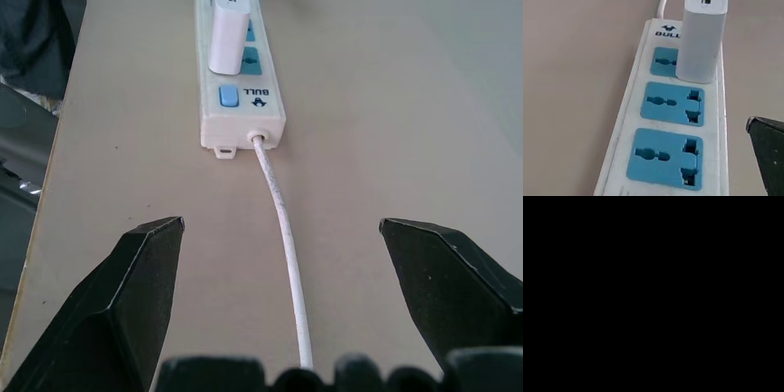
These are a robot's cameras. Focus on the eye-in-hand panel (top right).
Compute the depth of point <715, 68> in camera coordinates. A rough figure will do. Around 218 mm.
How much distance separates the camera from point <740, 64>? A rough figure will do. Around 306 mm.
So which is further, point <755, 5> or the white charger located at <703, 33>? Point <755, 5>.
What's the camera's distance to point <567, 97>? A rough figure will do. Around 249 mm.
How far into the scene is point <586, 190>, counting from the camera? A rough figure will do. Around 190 mm.
